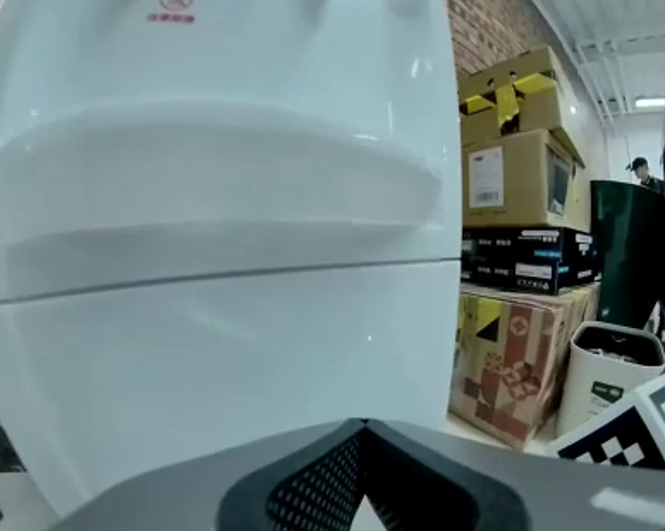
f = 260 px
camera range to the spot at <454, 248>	0.183 m
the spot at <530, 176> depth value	0.489 m
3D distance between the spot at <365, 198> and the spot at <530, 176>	0.587 m
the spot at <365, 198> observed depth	0.132 m
